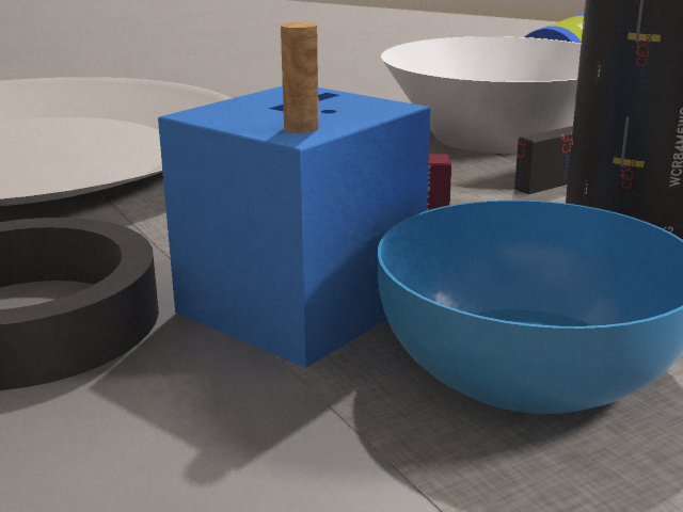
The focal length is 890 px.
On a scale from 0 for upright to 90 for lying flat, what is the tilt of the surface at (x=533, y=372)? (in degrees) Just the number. 12
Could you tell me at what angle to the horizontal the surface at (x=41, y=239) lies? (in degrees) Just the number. 90
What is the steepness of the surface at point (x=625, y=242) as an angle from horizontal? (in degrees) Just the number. 85
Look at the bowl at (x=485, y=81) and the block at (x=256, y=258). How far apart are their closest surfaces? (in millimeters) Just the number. 154
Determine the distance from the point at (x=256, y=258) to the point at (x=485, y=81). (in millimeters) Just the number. 235
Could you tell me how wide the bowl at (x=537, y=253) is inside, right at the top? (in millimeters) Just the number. 103
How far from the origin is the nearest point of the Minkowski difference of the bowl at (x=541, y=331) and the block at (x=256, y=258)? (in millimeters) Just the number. 5
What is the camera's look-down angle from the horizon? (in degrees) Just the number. 23
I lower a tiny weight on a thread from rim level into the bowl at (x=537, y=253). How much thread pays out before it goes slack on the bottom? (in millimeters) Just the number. 38
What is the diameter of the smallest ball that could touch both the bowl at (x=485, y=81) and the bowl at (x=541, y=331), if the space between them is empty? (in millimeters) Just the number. 166
